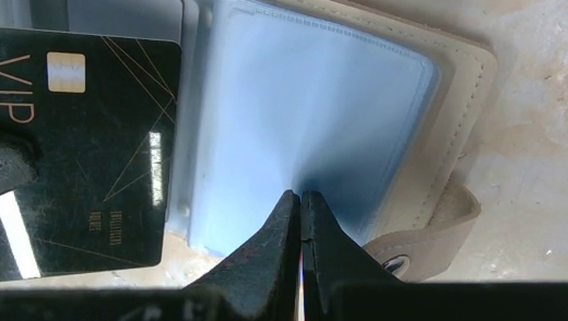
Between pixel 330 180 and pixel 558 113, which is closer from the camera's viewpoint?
pixel 558 113

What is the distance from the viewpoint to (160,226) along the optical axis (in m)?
0.154

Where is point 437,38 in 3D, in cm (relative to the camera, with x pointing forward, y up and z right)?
(11.4, 3.1, 3.9)

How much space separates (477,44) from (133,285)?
17.4 cm

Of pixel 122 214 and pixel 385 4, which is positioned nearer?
pixel 385 4

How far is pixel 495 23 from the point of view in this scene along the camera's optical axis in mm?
111

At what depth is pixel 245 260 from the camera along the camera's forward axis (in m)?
0.092

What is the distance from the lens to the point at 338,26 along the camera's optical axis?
11.7 centimetres

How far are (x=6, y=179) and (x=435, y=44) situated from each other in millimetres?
116

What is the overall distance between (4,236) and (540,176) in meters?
0.154

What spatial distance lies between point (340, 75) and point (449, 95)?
2.9 cm

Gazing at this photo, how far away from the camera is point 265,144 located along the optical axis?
5.61 inches

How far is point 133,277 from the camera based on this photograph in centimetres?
21.3

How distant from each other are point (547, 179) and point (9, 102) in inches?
5.66

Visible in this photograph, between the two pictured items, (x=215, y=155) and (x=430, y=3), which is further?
(x=215, y=155)

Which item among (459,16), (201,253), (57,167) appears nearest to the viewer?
(459,16)

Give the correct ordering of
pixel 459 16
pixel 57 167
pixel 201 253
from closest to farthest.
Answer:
1. pixel 459 16
2. pixel 57 167
3. pixel 201 253

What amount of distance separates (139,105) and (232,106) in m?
0.026

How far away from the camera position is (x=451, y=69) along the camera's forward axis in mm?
116

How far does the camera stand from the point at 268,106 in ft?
0.445

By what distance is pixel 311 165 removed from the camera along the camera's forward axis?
0.140 metres

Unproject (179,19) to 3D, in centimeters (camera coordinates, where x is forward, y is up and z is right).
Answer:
(13.0, 3.9, -2.9)

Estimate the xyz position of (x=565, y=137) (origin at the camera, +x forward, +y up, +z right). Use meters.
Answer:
(0.118, 0.006, 0.074)
